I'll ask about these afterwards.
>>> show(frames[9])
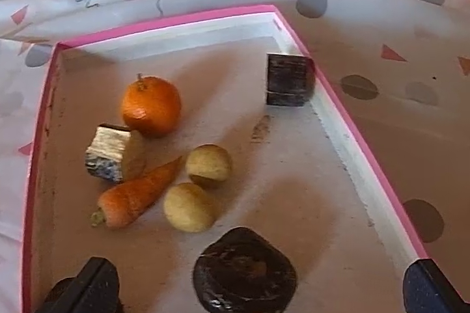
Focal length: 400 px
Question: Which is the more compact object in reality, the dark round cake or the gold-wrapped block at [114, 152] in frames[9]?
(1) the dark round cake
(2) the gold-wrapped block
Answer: 2

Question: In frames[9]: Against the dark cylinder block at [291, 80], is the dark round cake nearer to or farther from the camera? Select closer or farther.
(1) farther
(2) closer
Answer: 2

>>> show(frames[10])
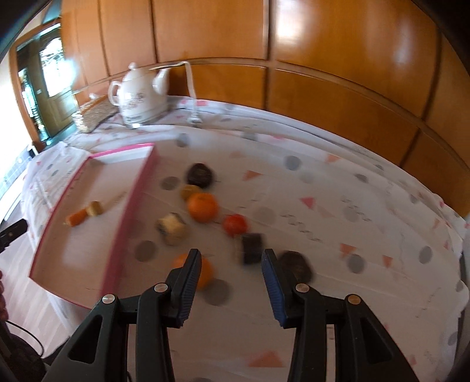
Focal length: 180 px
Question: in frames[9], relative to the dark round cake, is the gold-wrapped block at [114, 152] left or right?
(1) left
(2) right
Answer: 1

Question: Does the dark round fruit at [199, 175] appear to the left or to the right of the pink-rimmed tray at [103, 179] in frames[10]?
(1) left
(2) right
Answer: 2

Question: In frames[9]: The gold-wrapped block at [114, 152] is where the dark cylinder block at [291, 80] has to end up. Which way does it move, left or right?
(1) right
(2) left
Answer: 2

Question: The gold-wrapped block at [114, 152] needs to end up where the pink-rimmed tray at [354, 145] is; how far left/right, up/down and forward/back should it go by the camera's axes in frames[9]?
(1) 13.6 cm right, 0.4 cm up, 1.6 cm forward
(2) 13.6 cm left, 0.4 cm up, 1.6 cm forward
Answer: 1

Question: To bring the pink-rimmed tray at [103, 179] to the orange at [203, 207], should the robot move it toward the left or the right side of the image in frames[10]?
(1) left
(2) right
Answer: 2

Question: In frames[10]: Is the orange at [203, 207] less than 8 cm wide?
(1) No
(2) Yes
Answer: 2

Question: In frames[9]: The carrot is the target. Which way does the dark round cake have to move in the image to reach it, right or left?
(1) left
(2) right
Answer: 1

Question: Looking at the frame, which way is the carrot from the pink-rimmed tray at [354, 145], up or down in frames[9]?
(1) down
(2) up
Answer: 1

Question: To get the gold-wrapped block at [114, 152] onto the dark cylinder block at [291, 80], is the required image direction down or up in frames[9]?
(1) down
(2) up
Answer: 2

